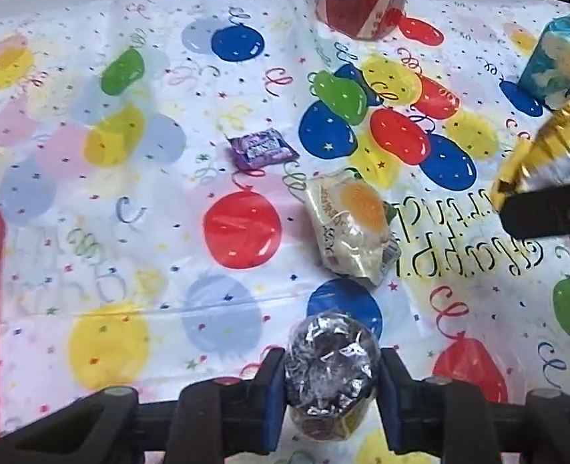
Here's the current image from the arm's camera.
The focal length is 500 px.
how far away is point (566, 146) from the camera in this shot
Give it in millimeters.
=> I'd estimate 170 millimeters.
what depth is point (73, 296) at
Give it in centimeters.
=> 23.6 centimeters, roughly.
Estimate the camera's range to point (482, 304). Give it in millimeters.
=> Its depth is about 256 millimeters.
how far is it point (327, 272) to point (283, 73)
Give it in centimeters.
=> They're about 16.7 centimeters apart.
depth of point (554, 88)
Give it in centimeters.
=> About 35.6 centimeters from the camera.
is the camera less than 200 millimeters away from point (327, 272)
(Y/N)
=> N
